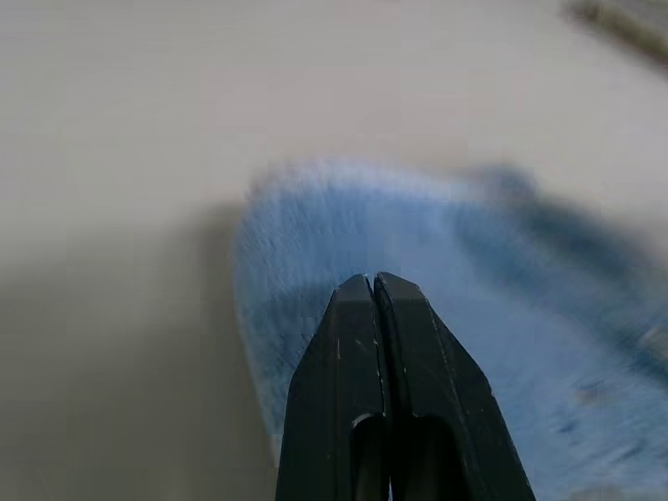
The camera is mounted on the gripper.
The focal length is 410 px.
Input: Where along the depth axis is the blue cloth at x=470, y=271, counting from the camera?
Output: 13.8 centimeters
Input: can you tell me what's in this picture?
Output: a black gripper with its jaws together is in front of a blurry blue cloth on a plain, pale surface.
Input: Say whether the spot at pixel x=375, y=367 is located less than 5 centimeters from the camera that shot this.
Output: no
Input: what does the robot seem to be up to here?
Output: handling a cloth
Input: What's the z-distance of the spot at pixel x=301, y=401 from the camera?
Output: 6.0 centimeters
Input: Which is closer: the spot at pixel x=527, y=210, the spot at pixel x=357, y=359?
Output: the spot at pixel x=357, y=359
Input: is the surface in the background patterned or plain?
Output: plain
